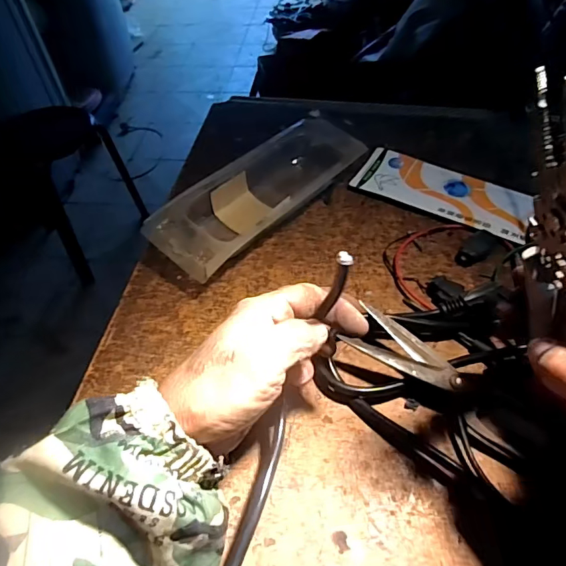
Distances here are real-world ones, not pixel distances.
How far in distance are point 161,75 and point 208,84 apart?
0.265 metres

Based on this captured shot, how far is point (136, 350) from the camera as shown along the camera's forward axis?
0.383 m

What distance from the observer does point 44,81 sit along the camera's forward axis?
1733mm

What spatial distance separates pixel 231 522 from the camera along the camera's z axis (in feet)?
0.986

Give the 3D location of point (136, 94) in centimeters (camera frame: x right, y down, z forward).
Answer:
(-73.5, -94.3, 233.0)

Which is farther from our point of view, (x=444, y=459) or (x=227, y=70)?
(x=227, y=70)

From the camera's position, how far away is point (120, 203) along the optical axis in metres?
1.758

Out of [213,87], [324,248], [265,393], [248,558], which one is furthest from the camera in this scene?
[213,87]

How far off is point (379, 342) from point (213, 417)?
7.79 inches

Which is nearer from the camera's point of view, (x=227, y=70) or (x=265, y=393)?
(x=265, y=393)

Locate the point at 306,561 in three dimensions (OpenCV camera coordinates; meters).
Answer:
(0.014, 0.172, 0.287)

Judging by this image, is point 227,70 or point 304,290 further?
point 227,70

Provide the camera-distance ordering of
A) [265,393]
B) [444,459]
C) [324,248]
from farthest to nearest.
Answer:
[324,248] → [444,459] → [265,393]

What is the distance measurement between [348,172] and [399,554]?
38.1 centimetres

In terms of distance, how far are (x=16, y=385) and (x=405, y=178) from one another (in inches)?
52.54

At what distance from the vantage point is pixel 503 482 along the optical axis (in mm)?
315

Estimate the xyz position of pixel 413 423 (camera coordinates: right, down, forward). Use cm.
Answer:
(9.7, 10.4, 34.5)

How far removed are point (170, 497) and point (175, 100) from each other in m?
2.375

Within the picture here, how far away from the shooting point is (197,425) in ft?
0.771

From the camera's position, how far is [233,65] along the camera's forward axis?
8.497 ft

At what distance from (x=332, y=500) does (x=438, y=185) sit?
35.9cm

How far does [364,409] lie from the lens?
345 mm

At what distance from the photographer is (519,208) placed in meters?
0.486
